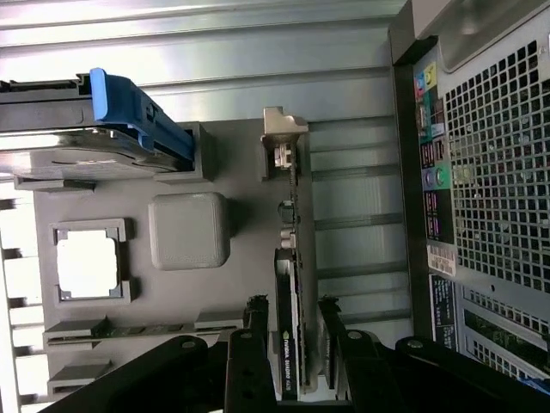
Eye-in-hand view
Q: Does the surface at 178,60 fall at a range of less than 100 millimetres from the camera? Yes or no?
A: no
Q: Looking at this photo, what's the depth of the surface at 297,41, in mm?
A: ~271 millimetres
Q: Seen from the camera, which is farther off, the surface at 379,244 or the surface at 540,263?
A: the surface at 379,244
